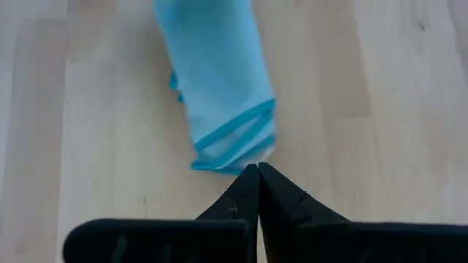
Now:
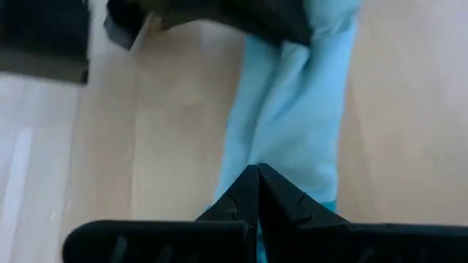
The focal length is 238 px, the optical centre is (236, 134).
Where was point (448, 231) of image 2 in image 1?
on the gripper
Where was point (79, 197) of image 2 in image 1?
[23, 120]
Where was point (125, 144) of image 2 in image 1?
[60, 84]
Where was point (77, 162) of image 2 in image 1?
[21, 96]
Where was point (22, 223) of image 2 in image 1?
out of view
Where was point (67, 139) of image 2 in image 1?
[10, 79]
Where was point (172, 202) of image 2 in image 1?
[94, 123]
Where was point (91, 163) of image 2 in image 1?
[32, 96]
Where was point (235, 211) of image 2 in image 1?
on the gripper
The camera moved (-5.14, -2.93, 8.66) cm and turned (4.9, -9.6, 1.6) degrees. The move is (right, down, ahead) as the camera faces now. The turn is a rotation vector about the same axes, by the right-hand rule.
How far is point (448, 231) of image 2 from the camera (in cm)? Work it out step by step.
Same point in image 1: it moves with the camera, so can't triangulate
Estimated depth ≈ 3.4 cm
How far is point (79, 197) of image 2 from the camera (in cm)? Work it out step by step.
Same point in image 1: (23, 120)
Lens distortion: small
With the camera's turn undone = (23, 120) rotated by (-4.9, 9.6, -1.6) degrees = (86, 146)
Parallax in y = 146 − 197 = -51 px
Pixels from centre = 146 − 134 = 12 px
Depth = (focal length × move down − pixels from centre × move ahead) ÷ parallax = (238 × (-2.93) − 12 × 8.66) ÷ (-51) = (-697.34 − 103.92) ÷ (-51) = -801.26 ÷ (-51) = 15.7 cm
